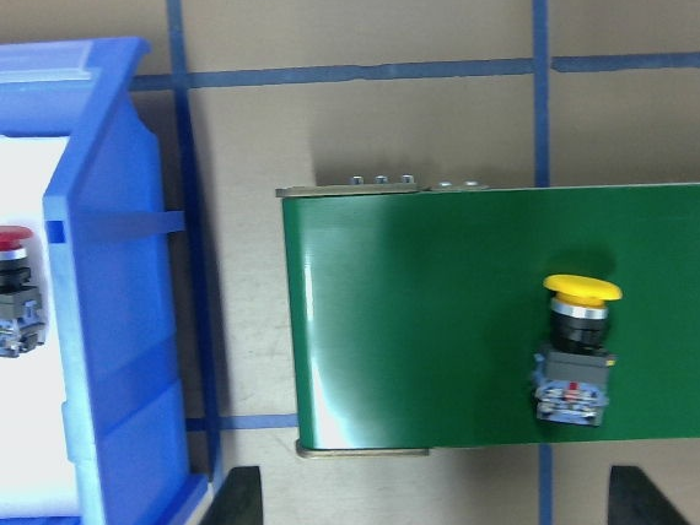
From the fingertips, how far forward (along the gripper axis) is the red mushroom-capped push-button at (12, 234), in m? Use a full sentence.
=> Along the gripper's pointing direction, the red mushroom-capped push-button at (12, 234) lies ahead of the fingertips by 0.187 m.
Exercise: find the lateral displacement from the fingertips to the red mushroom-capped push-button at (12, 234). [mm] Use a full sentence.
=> In the left-right direction, the red mushroom-capped push-button at (12, 234) is displaced from the claw by 244 mm to the left.
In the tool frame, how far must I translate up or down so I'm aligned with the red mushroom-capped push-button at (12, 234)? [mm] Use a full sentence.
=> For the arm to point straight at the red mushroom-capped push-button at (12, 234), its up/down shift in the end effector's frame is 60 mm up.
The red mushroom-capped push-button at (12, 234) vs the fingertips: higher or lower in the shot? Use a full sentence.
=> The red mushroom-capped push-button at (12, 234) is higher in the shot.
